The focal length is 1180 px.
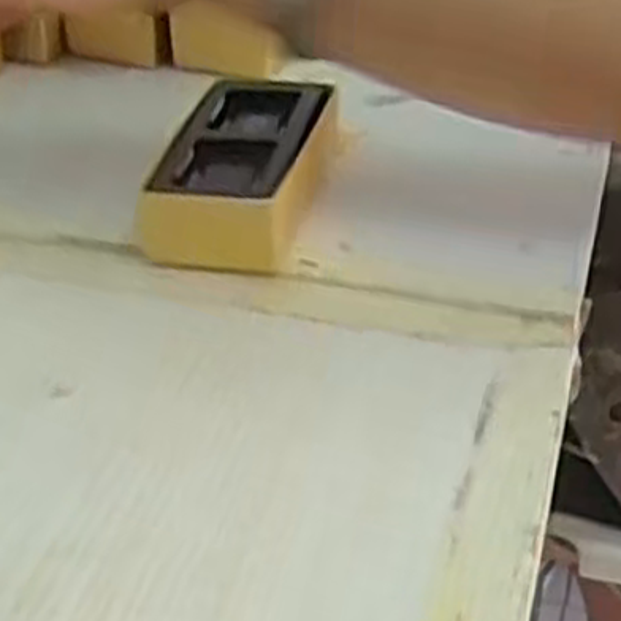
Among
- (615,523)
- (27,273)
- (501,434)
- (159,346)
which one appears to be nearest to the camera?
(501,434)

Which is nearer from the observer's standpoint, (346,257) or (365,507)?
(365,507)

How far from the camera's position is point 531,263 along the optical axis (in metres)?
0.457

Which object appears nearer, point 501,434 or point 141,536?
point 141,536

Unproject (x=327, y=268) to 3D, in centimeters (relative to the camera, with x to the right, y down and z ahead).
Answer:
(0.6, -1.6, 45.6)

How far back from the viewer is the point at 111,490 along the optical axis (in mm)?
354

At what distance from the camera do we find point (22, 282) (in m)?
0.453

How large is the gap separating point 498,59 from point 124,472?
0.680 feet

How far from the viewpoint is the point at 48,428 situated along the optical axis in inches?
15.02

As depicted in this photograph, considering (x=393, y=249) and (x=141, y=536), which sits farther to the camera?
(x=393, y=249)

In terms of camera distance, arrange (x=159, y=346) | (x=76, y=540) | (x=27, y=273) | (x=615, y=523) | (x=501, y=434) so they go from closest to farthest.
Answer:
(x=76, y=540) → (x=501, y=434) → (x=159, y=346) → (x=27, y=273) → (x=615, y=523)

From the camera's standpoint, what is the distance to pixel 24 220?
48.7 cm

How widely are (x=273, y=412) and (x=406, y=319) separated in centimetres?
7.2

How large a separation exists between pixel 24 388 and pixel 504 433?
16.1 centimetres

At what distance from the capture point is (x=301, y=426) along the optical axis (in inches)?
14.88

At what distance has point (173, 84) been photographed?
611 millimetres

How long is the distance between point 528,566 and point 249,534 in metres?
0.079

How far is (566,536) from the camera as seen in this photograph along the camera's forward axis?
752 mm

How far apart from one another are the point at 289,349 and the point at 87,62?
0.281 meters

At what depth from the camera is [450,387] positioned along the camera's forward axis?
0.400 meters

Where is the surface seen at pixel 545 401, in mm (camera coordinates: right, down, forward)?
(76, 30, 387)

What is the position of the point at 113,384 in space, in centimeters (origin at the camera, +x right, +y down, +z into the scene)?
(-6.7, 2.5, 39.7)

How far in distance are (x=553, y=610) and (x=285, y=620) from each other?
102.6 centimetres
